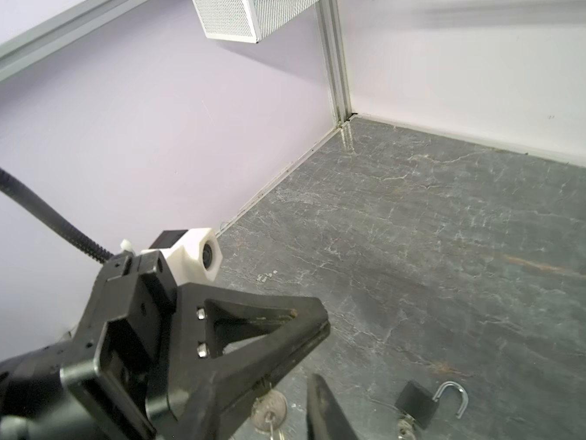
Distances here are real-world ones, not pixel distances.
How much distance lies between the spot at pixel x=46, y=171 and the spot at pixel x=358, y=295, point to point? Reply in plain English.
Around 49.6 centimetres.
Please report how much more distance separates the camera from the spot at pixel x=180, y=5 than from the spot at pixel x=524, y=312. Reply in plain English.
Roughly 9.0 centimetres.
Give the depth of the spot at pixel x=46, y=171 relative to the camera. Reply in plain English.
It's roughly 40.9 centimetres from the lens.
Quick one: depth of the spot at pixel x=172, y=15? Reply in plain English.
I'd estimate 45.3 centimetres.
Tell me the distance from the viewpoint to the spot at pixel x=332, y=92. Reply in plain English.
Estimated at 74.1 centimetres.
